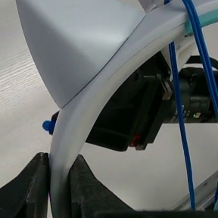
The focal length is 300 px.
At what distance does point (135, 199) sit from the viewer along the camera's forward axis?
0.522 metres

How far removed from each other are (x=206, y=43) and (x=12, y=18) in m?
0.405

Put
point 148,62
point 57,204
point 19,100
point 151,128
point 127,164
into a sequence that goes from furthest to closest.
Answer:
1. point 127,164
2. point 19,100
3. point 151,128
4. point 148,62
5. point 57,204

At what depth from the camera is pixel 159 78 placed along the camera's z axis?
0.875 feet

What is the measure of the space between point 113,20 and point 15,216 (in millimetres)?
76

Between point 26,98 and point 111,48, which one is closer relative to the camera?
point 111,48

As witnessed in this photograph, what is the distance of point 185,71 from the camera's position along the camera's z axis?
304 mm

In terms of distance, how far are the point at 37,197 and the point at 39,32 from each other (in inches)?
2.37

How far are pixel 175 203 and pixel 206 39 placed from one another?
13.68 inches

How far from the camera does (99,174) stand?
19.89 inches

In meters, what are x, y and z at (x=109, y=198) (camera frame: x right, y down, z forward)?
(0.000, 0.027, 0.088)

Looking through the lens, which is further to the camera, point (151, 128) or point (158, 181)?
point (158, 181)

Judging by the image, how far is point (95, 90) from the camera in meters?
0.109

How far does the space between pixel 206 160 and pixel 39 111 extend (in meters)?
0.342

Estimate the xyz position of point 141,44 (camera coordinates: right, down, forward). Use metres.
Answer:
(0.011, -0.022, 0.107)

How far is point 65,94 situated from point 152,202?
1.523ft

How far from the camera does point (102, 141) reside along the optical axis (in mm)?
314

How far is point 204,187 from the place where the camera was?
580 mm

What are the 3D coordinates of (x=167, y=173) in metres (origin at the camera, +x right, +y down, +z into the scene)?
(0.107, 0.119, 0.560)

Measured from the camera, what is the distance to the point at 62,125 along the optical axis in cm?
11.5

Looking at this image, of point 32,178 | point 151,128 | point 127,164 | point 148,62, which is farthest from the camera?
point 127,164

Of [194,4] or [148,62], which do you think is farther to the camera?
[148,62]

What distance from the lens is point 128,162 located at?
53.2cm
